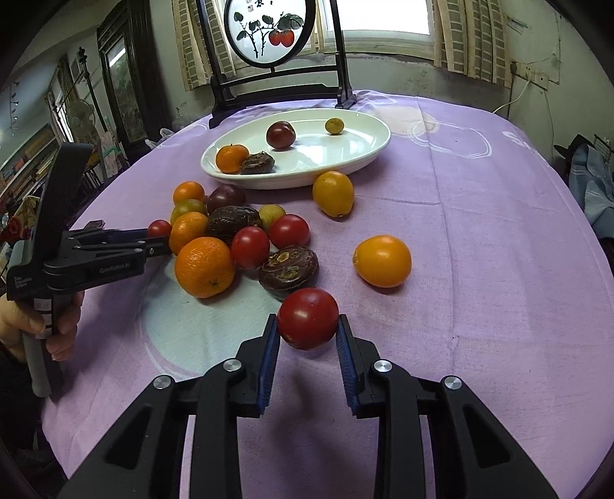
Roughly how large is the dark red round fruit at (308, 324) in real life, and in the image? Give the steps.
Actual size ~ 2.9 cm
Opposite edges: (308, 288), (308, 349)
Size in pixels = 349 - 288 = 61 px
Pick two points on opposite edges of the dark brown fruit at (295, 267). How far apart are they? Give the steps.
Actual size ~ 4.1 cm
Opposite edges: (260, 284), (317, 258)
Size in pixels = sqrt((317 - 260)**2 + (284 - 258)**2) = 63 px
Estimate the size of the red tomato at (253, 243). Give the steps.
Actual size ~ 3.0 cm
Opposite edges: (235, 262), (265, 232)
Size in pixels = sqrt((265 - 235)**2 + (262 - 232)**2) = 42 px
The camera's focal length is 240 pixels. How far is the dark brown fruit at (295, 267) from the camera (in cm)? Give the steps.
Depth = focal length * actual size / size in pixels = 240 * 4.1 / 63 = 15.6 cm
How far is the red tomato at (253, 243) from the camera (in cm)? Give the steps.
Depth = focal length * actual size / size in pixels = 240 * 3.0 / 42 = 17.1 cm
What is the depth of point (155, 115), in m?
1.13
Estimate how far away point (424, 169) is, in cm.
24.7
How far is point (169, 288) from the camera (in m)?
0.18
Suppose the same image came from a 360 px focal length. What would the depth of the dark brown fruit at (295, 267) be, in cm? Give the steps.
Depth = focal length * actual size / size in pixels = 360 * 4.1 / 63 = 23.4 cm
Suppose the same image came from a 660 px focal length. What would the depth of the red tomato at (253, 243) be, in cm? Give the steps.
Depth = focal length * actual size / size in pixels = 660 * 3.0 / 42 = 47.1 cm
